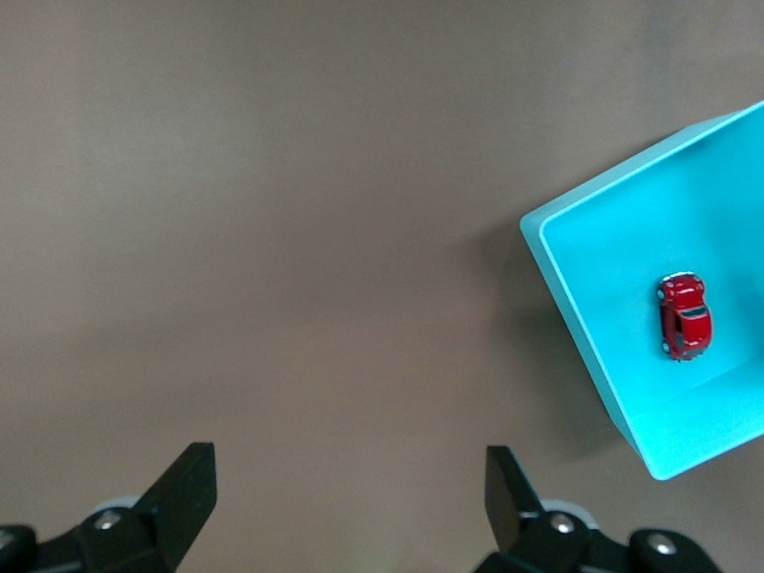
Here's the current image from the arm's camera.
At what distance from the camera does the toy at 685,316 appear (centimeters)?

52.2 cm

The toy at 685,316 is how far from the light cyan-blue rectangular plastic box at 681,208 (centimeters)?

12.4 cm

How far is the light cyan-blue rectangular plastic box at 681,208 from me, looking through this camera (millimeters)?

524 mm

